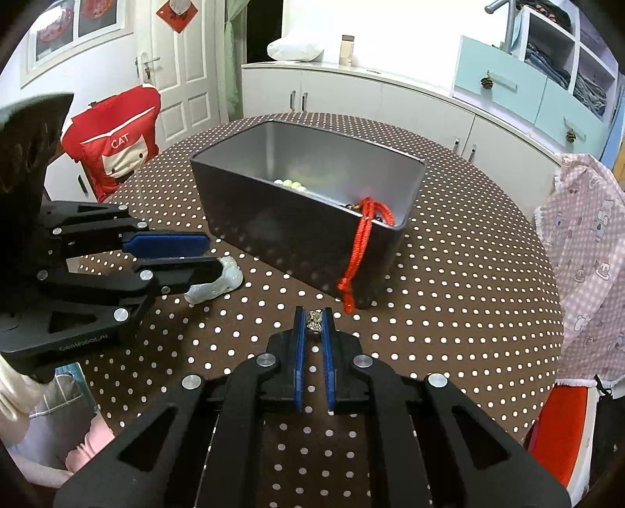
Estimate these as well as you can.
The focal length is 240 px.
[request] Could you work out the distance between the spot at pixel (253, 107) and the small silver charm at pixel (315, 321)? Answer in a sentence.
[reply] distance from the spot at pixel (253, 107) to the small silver charm at pixel (315, 321) is roughly 1.321 m
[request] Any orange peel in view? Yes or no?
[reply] no
